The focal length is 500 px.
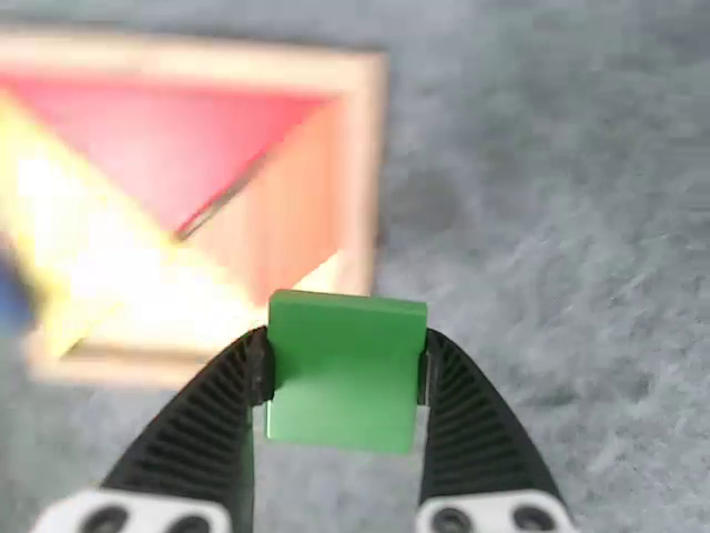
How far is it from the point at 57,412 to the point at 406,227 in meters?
0.172

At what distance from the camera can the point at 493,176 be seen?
0.536ft

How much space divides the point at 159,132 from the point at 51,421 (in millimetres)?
146

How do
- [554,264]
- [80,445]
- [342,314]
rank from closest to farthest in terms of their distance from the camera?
[342,314] → [554,264] → [80,445]

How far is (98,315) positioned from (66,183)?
5.2 cm

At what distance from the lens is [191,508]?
73 mm

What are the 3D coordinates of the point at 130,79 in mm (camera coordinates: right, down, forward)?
(-66, -54, 151)

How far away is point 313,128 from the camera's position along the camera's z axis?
0.152m

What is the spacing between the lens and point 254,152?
6.25 inches

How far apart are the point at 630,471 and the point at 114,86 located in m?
0.251

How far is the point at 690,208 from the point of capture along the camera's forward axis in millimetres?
167

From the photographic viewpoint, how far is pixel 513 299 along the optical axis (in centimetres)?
18.4

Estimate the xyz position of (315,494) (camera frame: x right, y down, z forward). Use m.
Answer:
(-0.016, 0.108, 0.234)

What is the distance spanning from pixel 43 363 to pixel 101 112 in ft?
0.360

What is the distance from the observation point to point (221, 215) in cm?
17.0

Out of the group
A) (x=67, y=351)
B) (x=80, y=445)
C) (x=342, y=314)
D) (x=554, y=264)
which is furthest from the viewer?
(x=80, y=445)

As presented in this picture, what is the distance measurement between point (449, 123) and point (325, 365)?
0.085m

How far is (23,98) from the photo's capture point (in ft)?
0.514

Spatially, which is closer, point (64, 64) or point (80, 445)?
point (64, 64)

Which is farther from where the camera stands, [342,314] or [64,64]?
[64,64]

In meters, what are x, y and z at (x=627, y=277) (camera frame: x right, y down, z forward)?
(0.098, 0.006, 0.178)

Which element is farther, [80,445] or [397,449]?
[80,445]

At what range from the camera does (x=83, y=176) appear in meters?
0.167
